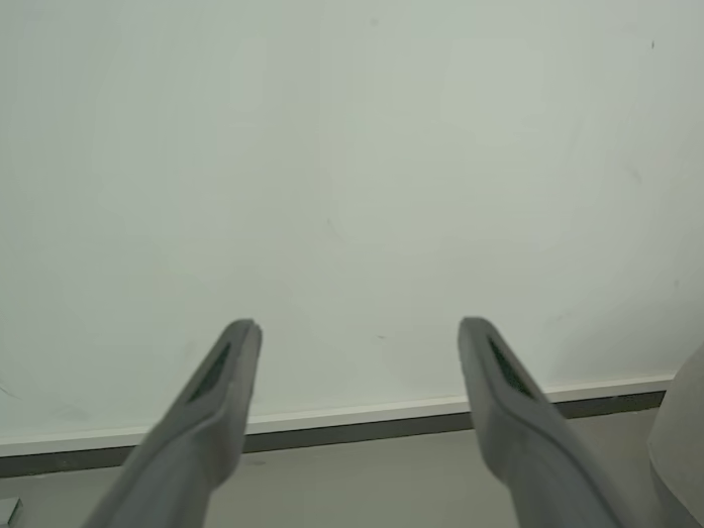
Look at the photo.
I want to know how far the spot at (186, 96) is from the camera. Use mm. The camera is 552 mm from the spot at (186, 96).
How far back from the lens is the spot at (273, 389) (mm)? Roughly 722 mm.
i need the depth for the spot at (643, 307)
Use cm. That's 78.0 cm.
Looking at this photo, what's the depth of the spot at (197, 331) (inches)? It's 26.1 in away.
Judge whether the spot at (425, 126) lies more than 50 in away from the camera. No
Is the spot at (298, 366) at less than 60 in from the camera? Yes
